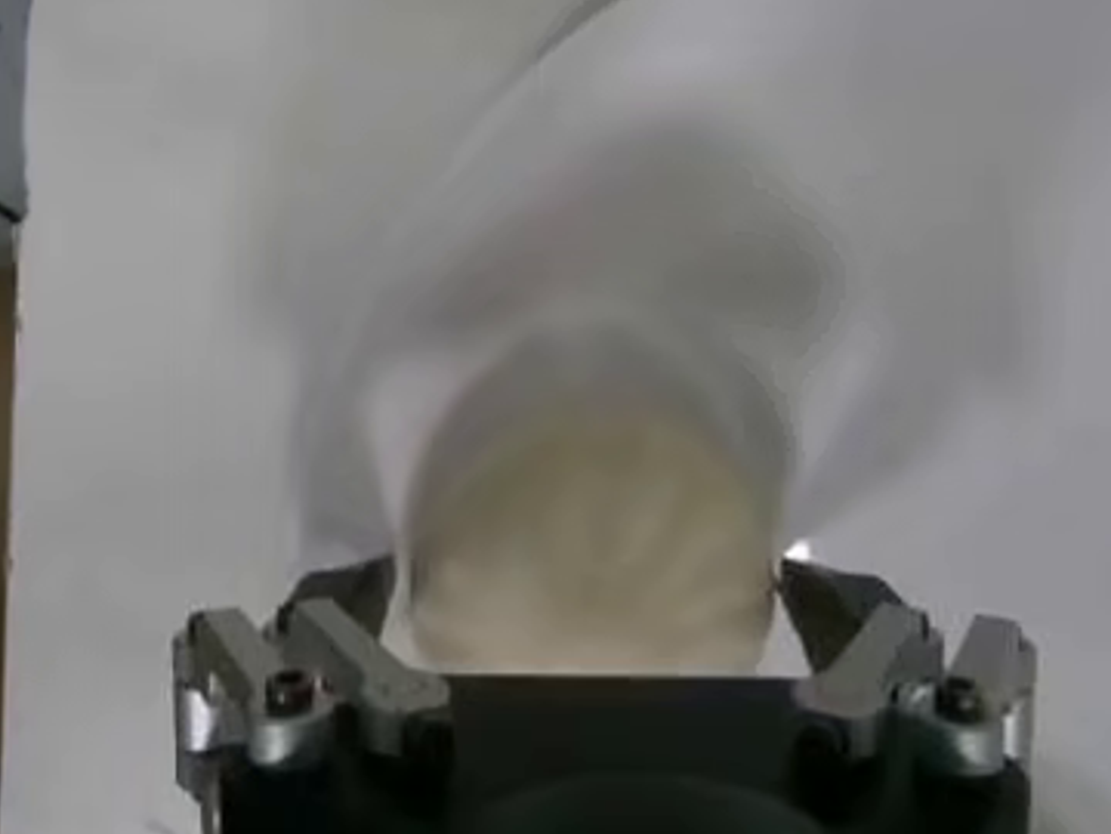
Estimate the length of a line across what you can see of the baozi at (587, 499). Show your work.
True size ≈ 8.6 cm
Edges: (410, 496), (781, 503)
Apparent size = √((781 - 410)² + (503 - 496)²) = 371 px
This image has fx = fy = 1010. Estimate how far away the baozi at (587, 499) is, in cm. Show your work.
Distance = focal length · true size / apparent size = 1010 · 8.6 / 371 = 23.4 cm
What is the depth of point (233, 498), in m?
0.24
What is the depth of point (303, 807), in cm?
13.2
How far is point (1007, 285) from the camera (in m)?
0.23
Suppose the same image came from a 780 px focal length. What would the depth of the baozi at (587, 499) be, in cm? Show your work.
Distance = focal length · true size / apparent size = 780 · 8.6 / 371 = 18.1 cm
